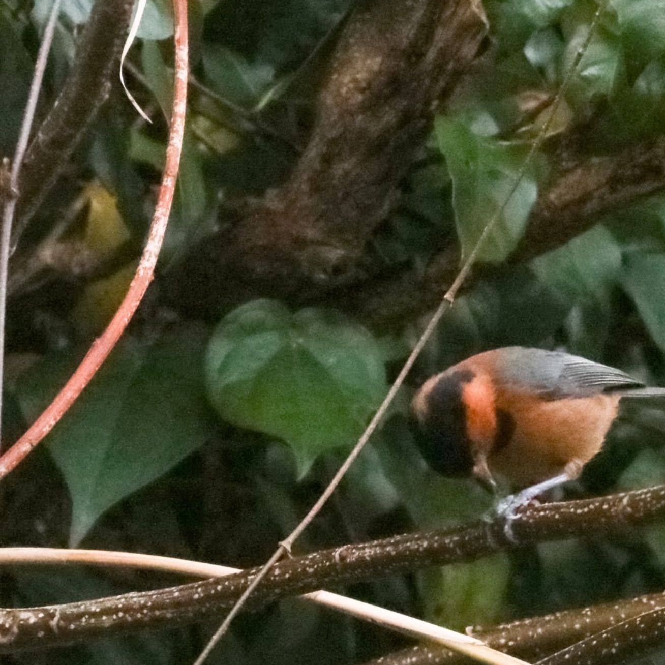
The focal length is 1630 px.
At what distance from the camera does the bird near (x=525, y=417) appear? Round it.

28 inches

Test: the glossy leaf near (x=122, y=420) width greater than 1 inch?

Yep

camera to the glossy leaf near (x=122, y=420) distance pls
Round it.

26 inches

